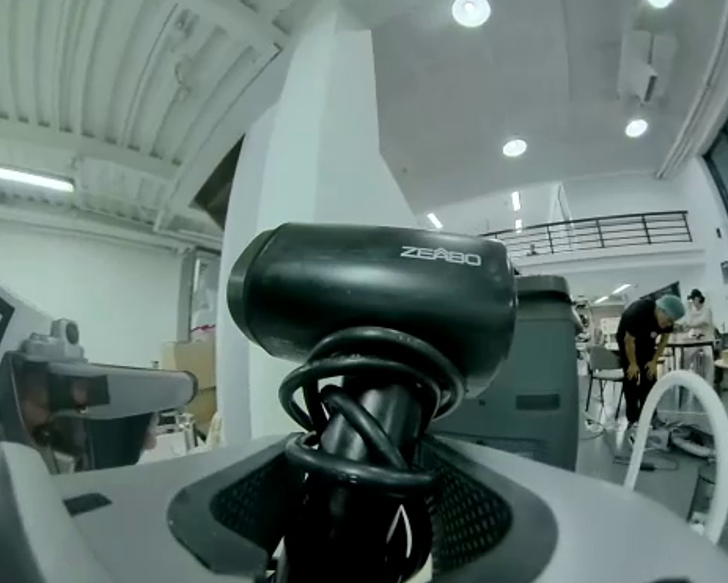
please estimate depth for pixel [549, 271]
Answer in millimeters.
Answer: About 4420 mm.
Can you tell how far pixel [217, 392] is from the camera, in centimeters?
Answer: Maybe 106.7 cm.
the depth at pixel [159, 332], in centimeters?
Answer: Its depth is about 258.7 cm.
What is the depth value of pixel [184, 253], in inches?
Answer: Maybe 117.9 in.
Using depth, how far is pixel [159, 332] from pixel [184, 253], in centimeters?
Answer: My estimate is 117.9 cm.
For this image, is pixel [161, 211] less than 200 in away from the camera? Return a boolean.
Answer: True
